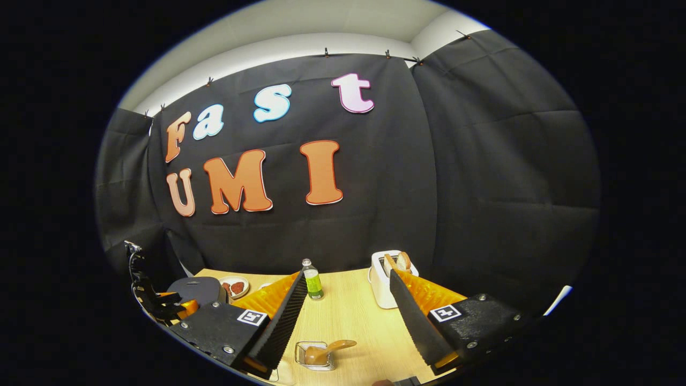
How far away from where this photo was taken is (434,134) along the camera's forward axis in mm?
745

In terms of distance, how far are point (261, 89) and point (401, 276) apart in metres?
0.98

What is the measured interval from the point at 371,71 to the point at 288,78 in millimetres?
448

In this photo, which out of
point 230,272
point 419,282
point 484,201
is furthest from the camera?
point 230,272

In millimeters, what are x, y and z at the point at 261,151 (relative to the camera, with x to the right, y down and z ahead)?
(-370, -228, 675)

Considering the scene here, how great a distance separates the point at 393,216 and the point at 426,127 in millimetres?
548

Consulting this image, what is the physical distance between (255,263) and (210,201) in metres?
0.43

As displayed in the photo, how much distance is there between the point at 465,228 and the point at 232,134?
3.927 feet

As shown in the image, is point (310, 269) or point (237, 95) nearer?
point (310, 269)

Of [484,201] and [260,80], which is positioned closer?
[484,201]

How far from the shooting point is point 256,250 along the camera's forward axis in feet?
2.43

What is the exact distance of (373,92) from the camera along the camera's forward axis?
0.70 meters

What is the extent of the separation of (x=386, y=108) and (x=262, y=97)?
622 mm

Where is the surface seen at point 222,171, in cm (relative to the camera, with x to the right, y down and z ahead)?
(-58.2, -14.0, 65.9)

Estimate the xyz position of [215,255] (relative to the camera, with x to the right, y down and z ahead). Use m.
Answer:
(-0.746, 0.384, 0.727)

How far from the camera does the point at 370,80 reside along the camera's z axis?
69.2 centimetres

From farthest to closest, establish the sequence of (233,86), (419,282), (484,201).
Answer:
(233,86) > (484,201) > (419,282)

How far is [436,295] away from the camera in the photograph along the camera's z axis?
8.6 cm

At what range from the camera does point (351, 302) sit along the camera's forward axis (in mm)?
509

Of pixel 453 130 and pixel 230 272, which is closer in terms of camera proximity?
pixel 453 130

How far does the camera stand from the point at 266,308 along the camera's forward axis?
0.08 meters

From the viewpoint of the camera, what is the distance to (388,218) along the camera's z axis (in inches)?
30.96

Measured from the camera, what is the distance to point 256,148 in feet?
2.21
